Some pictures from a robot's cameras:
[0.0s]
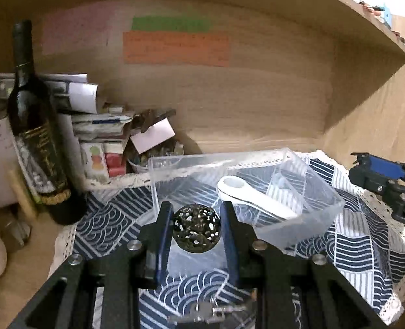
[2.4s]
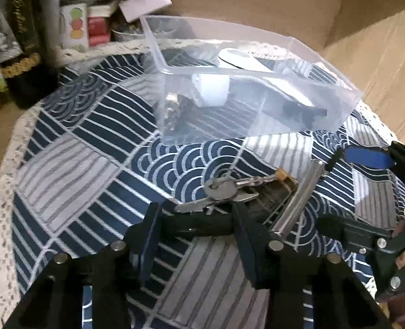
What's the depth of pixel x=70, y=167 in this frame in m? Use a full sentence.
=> Measured from the camera, pixel x=70, y=167 is 0.132 m away.
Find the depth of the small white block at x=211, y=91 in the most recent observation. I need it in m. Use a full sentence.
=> The range from the camera to the small white block at x=211, y=91 in the most recent observation is 0.128 m.
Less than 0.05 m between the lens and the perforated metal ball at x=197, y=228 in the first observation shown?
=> No
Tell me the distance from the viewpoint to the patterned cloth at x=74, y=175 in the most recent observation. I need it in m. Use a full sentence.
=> Looking through the camera, the patterned cloth at x=74, y=175 in the most recent observation is about 0.129 m away.
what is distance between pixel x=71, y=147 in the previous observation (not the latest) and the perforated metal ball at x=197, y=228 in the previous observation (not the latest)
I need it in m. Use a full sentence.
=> The estimated distance from the perforated metal ball at x=197, y=228 in the previous observation (not the latest) to pixel x=71, y=147 in the previous observation (not the latest) is 0.236 m.
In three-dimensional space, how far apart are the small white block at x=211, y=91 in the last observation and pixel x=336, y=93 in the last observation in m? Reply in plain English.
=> Straight-line distance, the small white block at x=211, y=91 in the last observation to pixel x=336, y=93 in the last observation: 0.148 m.
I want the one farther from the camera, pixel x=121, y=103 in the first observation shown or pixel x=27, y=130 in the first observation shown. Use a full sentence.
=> In terms of distance to the camera, between pixel x=121, y=103 in the first observation shown and pixel x=27, y=130 in the first observation shown the larger belongs to pixel x=121, y=103 in the first observation shown.
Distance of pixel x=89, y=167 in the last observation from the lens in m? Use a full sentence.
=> The camera is separated from pixel x=89, y=167 in the last observation by 0.137 m.
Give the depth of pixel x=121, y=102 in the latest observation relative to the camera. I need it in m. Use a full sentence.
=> From the lens, pixel x=121, y=102 in the latest observation is about 0.181 m away.
